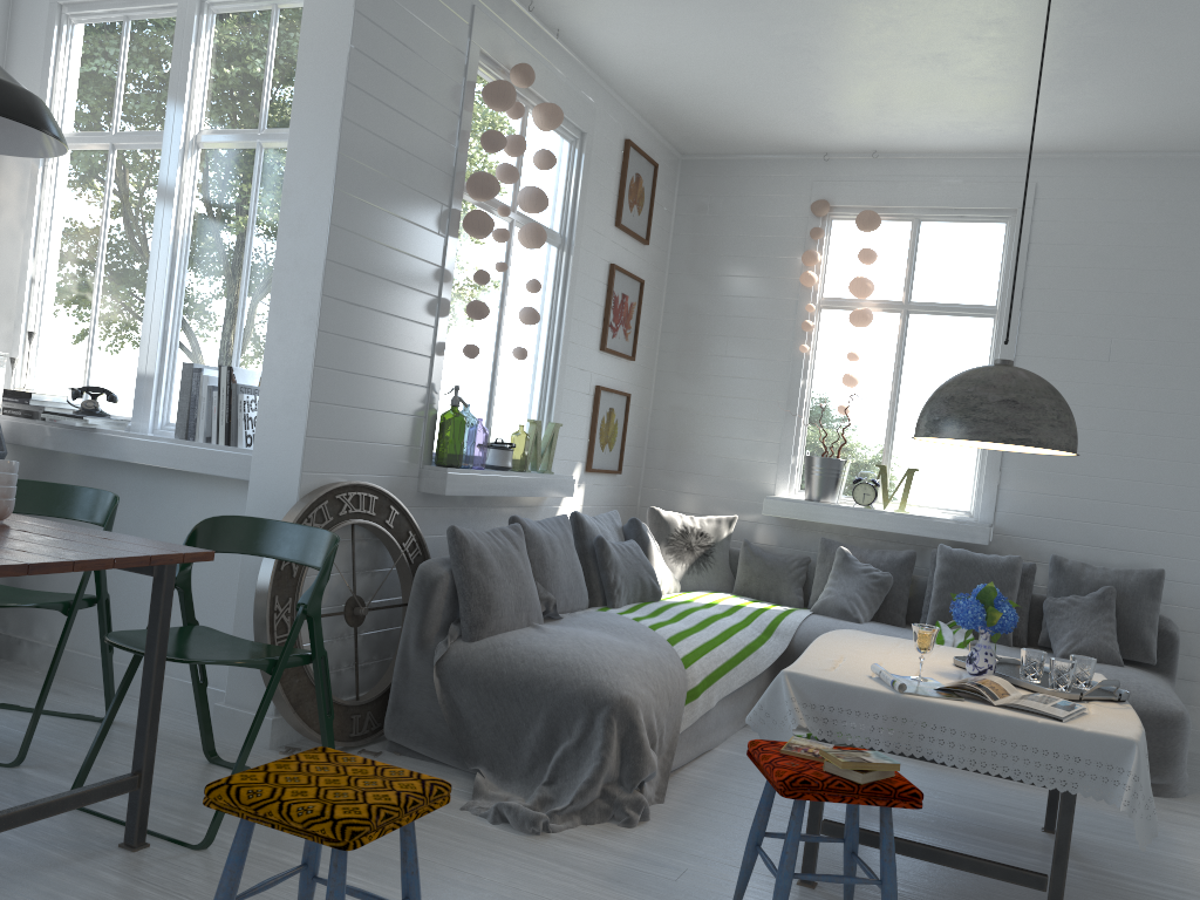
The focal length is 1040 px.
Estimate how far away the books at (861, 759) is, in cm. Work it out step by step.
Opposite edges: (824, 759), (900, 761)
Physical size ≈ 21.8 cm
Apparent size = √((900 − 824)² + (761 − 759)²) = 76 px
Distance = focal length × physical size / apparent size = 1040 × 21.8 / 76 = 298.3 cm
